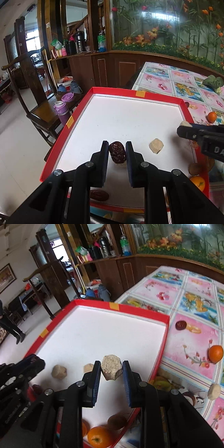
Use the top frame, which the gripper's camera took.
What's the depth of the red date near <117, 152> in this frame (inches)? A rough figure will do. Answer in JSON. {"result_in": 4}
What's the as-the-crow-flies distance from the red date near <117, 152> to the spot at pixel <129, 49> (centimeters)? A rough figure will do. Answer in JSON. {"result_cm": 143}
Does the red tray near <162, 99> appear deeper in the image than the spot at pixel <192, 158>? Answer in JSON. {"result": true}
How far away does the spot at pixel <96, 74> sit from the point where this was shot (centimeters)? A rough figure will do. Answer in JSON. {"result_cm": 145}
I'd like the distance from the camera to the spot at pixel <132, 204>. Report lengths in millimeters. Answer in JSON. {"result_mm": 105}
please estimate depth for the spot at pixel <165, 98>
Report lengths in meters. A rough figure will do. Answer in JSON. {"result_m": 0.27}
